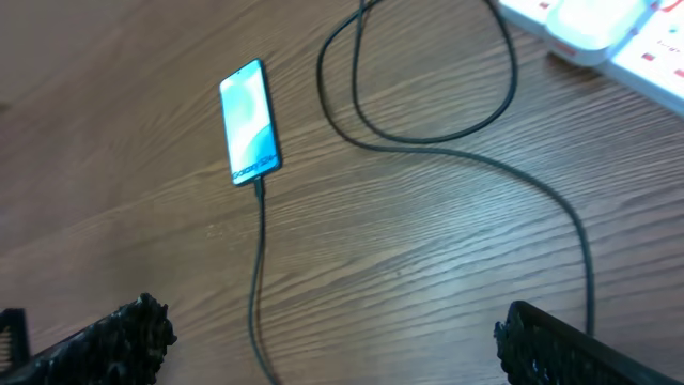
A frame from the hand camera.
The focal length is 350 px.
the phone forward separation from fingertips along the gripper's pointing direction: 0.384 metres
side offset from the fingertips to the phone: 0.123 metres left
